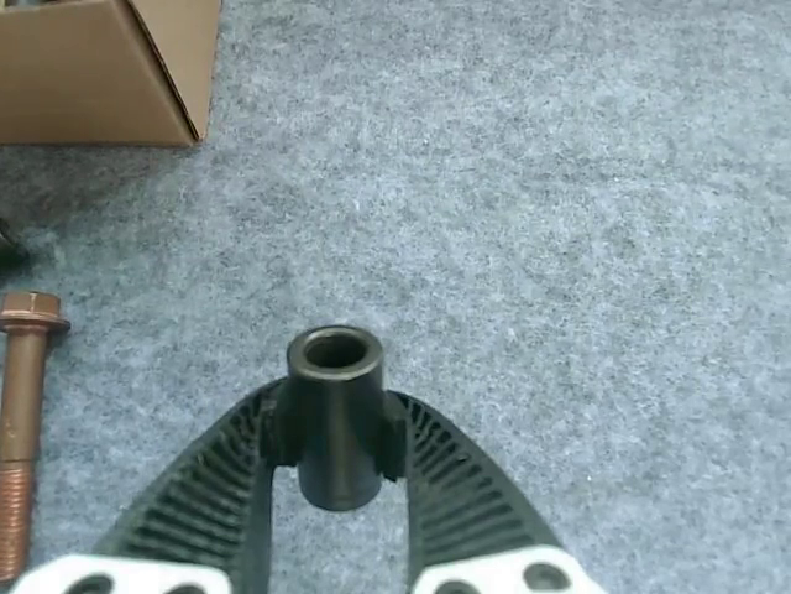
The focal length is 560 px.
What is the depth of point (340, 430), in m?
0.11
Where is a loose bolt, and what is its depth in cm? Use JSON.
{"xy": [22, 421], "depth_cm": 14.7}
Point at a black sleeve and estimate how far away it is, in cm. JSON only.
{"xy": [335, 408], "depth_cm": 10.4}
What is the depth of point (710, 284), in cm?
17.4
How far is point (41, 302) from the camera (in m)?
0.15
